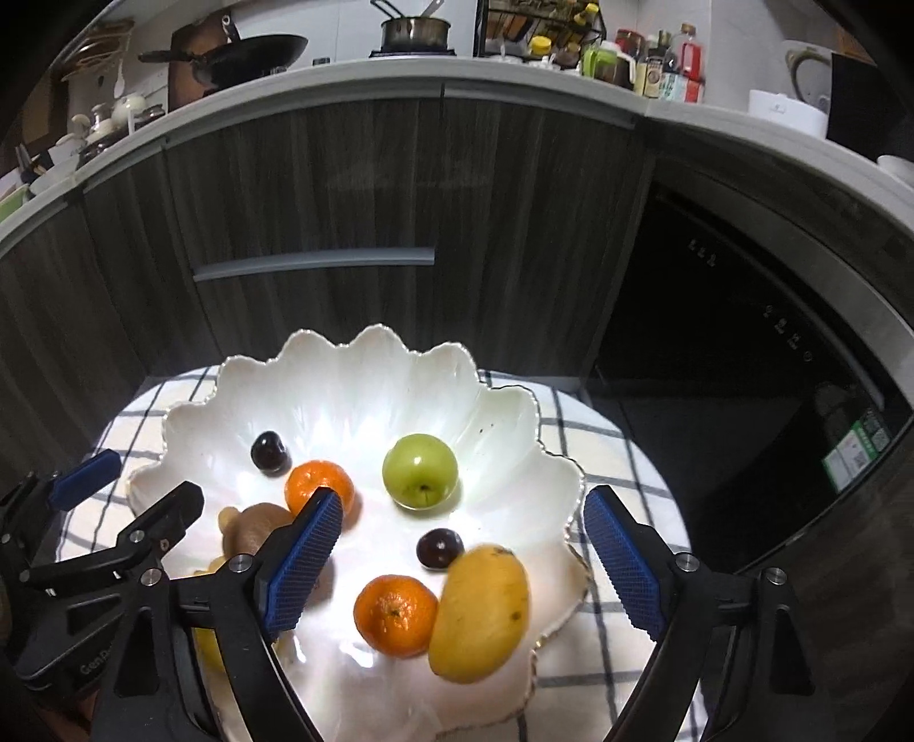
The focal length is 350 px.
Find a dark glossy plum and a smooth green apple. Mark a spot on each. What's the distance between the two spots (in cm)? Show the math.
Dark glossy plum: at (270, 452), depth ≈ 22.5 cm
Smooth green apple: at (419, 470), depth ≈ 20.6 cm
Gap across the image ≈ 11.3 cm
Depth gap = 22.5 - 20.6 = 1.9 cm
Distance = √(gap across the image² + depth gap²) = √(11.3² + 1.9²) = 11.5 cm
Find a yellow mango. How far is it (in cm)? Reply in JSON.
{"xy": [479, 614], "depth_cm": 13.8}
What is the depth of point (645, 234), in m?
0.564
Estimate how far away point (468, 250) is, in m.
0.666
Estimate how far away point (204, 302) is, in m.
0.681
